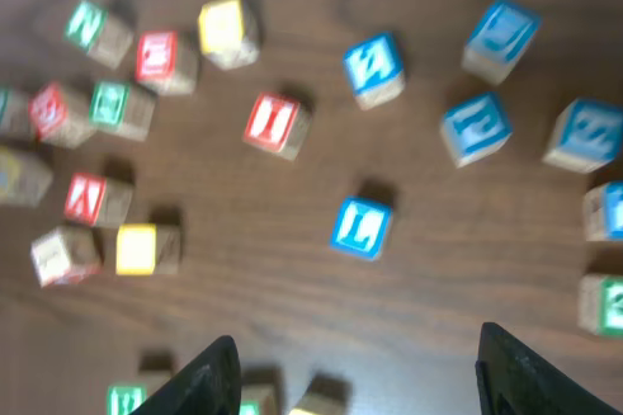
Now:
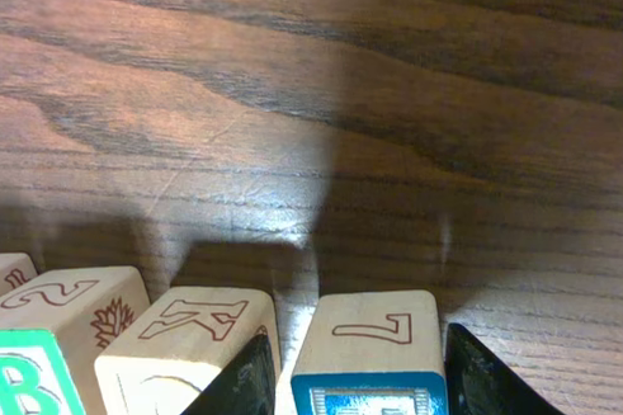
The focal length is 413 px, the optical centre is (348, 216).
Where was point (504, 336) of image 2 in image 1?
out of view
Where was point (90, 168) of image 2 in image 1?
[263, 348]
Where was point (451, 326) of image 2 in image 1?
on the gripper
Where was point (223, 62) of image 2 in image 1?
[315, 314]
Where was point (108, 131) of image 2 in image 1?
[272, 335]
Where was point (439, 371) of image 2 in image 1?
moved
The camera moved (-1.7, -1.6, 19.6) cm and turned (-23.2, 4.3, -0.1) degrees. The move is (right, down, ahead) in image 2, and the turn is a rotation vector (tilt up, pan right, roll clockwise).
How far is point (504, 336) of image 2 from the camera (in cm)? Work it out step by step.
Same point in image 1: out of view, so can't triangulate
Depth ≈ 10.4 cm
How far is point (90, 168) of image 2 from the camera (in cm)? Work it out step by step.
Same point in image 1: (263, 348)
Lens distortion: small
Without the rotation = (263, 348) rotated by (23.2, -4.3, 0.1) degrees = (234, 177)
Shift in x = 234 - 90 = 144 px
Pixels from centre = 234 - 348 = -114 px
Depth = (focal length · move right - pixels from centre · move ahead) / shift = (413 · (-1.7) - (-114) · 19.6) / 144 = (-702.1 - (-2234.4)) / 144 = 1532.3 / 144 = 10.6 cm
